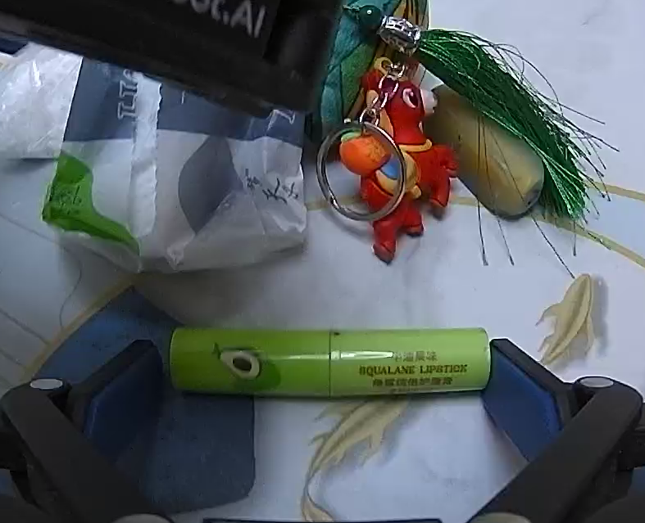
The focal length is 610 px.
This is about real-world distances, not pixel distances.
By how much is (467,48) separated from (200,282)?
10.8cm

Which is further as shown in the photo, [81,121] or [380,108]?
[380,108]

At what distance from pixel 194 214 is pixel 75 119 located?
0.132 ft

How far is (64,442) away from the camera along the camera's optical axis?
0.249 ft

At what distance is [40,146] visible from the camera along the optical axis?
0.197 m

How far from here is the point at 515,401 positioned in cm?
11.8

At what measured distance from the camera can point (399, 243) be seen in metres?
0.187

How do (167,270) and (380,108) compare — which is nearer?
(167,270)

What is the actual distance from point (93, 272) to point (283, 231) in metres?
0.062

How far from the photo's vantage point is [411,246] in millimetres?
186

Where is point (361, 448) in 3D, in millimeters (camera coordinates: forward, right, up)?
(152, 10, -48)

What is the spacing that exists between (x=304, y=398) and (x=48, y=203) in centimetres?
8.4

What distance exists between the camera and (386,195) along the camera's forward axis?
17.7 cm

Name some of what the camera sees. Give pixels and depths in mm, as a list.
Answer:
- green tassel [522, 115]: 184 mm

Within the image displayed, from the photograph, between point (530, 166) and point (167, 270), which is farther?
point (530, 166)

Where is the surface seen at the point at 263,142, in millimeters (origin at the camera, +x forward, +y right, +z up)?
(171, -17, 34)

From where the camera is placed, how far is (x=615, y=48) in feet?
0.808

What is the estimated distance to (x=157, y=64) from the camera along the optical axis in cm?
6.5
